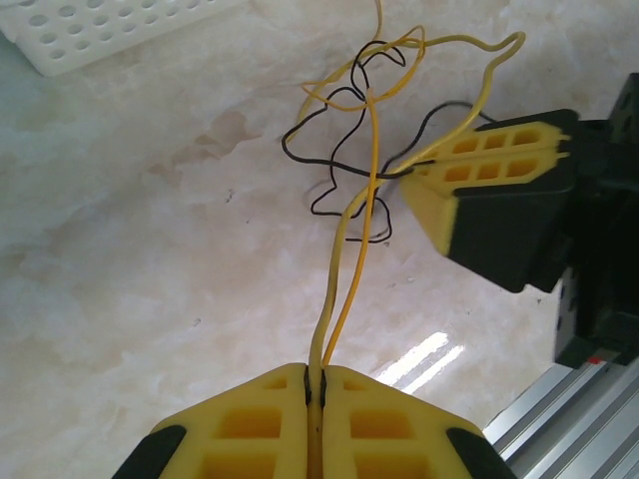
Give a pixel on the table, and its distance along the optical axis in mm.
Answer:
(121, 259), 240 mm

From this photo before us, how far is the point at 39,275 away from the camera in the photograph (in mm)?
227

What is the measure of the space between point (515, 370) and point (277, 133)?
254mm

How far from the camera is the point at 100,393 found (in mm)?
225

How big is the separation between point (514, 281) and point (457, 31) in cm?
27.3

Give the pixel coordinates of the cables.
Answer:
[371, 120]

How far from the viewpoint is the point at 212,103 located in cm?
27.1

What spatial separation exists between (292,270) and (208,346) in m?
0.072

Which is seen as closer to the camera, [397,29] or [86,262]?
[86,262]

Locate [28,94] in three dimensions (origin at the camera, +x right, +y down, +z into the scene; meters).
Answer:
(-0.176, -0.092, 0.241)

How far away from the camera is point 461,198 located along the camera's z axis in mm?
145

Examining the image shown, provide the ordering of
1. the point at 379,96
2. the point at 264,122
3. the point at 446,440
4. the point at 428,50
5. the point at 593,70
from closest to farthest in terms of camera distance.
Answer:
the point at 446,440, the point at 264,122, the point at 379,96, the point at 428,50, the point at 593,70

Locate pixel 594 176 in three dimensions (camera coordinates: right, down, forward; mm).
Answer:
(91, -22, 126)

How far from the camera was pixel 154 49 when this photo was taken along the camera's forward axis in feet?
0.874

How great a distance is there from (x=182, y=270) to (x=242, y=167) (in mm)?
80

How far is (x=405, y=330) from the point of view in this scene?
0.924ft

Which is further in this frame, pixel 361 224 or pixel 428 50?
pixel 428 50

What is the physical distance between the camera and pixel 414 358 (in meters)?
0.280

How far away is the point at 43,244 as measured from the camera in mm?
230
